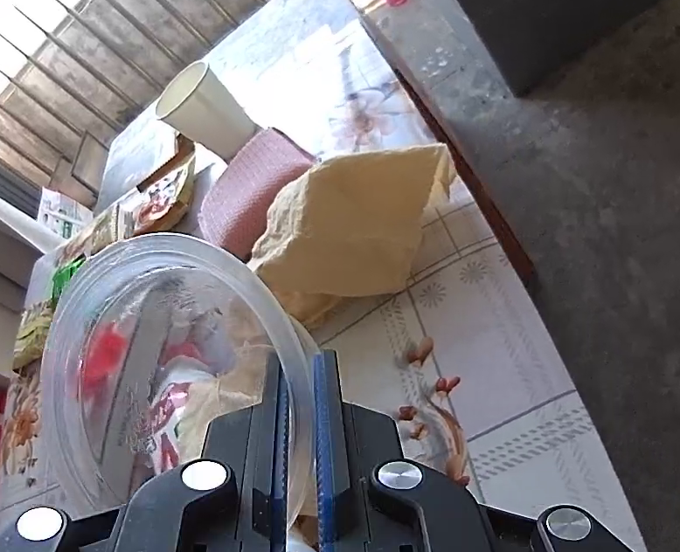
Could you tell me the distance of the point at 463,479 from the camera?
0.670 feet

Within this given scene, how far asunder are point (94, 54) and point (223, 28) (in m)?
0.59

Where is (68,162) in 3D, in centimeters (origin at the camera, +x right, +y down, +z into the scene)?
(-122.9, -50.4, 217.8)

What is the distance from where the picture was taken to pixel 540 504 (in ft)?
0.60

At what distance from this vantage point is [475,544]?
0.06 m

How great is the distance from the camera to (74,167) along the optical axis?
2.09 metres

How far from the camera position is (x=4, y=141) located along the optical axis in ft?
6.96

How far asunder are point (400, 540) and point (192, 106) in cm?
45.8

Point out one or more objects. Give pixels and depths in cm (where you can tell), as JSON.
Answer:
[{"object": "crumpled yellow paper bag", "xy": [355, 216], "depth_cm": 28.3}, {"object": "clear plastic bowl", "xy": [154, 355]}]

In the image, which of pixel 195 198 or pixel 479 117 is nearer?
pixel 195 198

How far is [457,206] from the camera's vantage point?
287mm

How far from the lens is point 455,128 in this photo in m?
1.02

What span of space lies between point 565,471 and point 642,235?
628 mm

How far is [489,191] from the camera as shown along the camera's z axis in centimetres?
90.3

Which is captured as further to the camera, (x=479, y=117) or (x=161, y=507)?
(x=479, y=117)

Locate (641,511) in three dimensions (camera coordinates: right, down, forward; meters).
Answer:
(0.362, 0.284, 0.525)

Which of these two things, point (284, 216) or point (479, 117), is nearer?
point (284, 216)

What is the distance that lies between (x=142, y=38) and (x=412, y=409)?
2270mm
